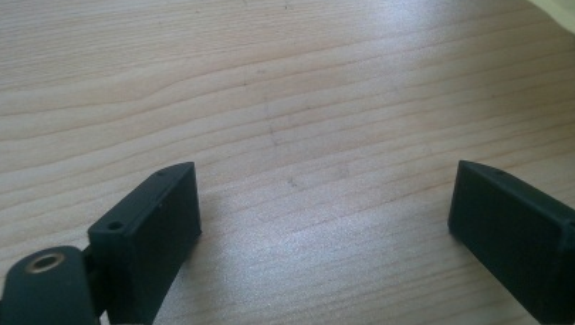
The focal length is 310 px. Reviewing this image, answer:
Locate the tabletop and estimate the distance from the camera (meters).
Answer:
[288, 97], 0.131 meters

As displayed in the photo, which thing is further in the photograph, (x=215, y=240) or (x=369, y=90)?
(x=369, y=90)

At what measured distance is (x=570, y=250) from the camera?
5.9cm

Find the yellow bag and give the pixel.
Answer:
(565, 7)

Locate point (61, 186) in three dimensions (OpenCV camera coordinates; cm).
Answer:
(-8.4, 0.9, 11.6)

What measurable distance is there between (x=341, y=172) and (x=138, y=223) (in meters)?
0.074

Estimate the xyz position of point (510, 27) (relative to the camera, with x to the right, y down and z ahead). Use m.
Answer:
(0.109, -0.066, 0.147)

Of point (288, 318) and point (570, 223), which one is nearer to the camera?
point (570, 223)

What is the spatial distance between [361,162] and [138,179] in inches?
3.33

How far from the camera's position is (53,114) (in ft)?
0.423

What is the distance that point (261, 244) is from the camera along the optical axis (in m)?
0.106

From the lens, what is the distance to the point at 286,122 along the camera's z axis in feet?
0.412

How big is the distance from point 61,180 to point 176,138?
4.5cm

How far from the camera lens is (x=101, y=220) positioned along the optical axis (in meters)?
0.062

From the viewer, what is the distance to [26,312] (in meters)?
0.047

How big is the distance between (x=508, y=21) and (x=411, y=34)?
0.051 meters

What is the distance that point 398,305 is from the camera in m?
0.097

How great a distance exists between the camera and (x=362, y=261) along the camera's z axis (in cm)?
10.2
